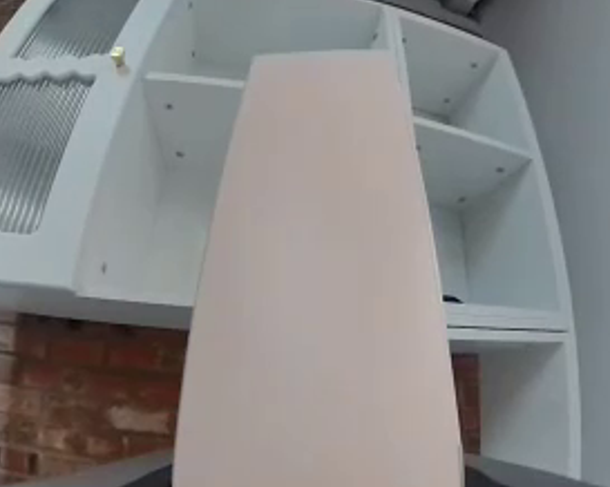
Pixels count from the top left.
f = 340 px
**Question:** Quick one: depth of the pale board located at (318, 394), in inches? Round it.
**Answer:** 3in.

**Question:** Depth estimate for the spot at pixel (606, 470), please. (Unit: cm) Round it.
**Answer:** 51cm.

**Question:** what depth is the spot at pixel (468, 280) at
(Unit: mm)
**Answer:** 697mm.

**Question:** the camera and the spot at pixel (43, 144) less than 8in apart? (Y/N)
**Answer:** N.

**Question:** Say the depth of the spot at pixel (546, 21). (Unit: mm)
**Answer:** 898mm.

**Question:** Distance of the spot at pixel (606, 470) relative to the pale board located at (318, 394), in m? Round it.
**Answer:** 0.95m.

